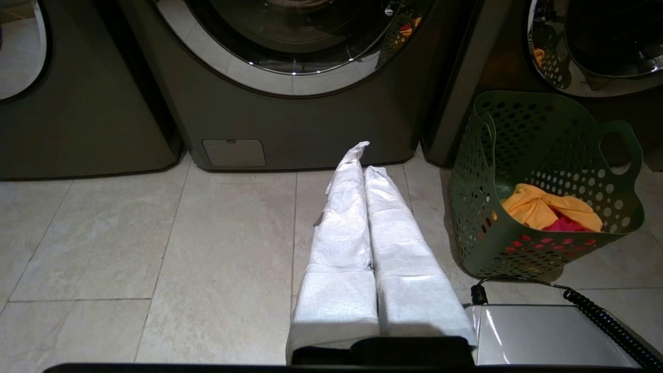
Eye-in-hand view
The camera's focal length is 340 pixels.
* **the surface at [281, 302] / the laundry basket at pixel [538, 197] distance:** 24.5 in
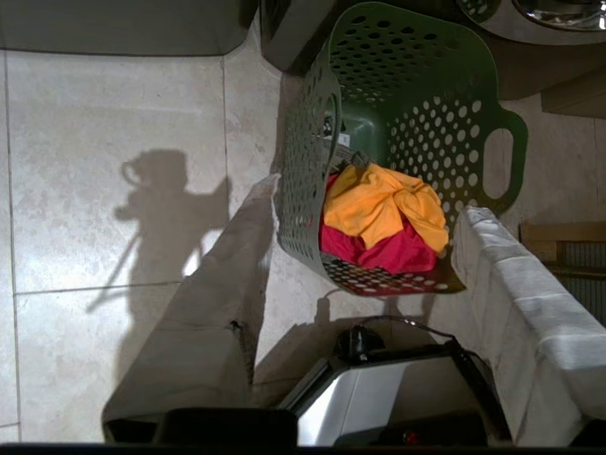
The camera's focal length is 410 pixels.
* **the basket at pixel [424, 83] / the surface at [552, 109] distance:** 19.2 in
